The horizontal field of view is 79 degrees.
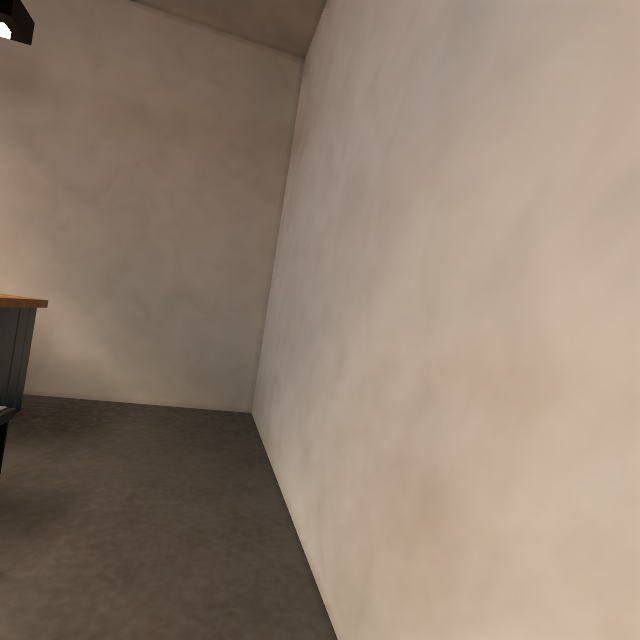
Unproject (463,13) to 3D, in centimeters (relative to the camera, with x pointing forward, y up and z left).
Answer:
(123.2, 96.8, -45.3)

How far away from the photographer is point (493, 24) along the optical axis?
106.7cm

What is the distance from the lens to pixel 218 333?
446.5 centimetres

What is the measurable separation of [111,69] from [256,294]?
2790 mm

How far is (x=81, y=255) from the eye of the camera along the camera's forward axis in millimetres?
4074

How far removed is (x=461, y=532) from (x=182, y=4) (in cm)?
526.0

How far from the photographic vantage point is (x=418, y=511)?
106.9cm

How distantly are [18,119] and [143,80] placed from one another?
1287mm

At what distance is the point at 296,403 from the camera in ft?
8.420

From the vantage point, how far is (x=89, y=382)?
13.534 ft

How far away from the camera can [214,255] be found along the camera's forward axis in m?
4.431

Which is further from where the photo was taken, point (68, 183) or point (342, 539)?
point (68, 183)

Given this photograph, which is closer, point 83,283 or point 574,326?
point 574,326

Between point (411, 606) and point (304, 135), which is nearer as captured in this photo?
point (411, 606)

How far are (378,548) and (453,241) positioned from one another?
983mm

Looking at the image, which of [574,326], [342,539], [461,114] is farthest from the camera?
[342,539]

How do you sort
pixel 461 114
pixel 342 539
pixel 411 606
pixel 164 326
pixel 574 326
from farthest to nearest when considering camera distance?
1. pixel 164 326
2. pixel 342 539
3. pixel 461 114
4. pixel 411 606
5. pixel 574 326

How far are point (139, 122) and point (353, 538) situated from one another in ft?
14.813

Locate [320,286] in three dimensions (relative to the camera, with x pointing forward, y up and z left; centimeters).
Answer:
(241.8, 20.8, -0.3)

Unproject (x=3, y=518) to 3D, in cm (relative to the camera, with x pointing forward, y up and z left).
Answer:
(186.7, -95.0, 151.5)

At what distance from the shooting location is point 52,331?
4.022 m

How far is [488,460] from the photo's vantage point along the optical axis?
847mm

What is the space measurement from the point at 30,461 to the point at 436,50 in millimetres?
3142
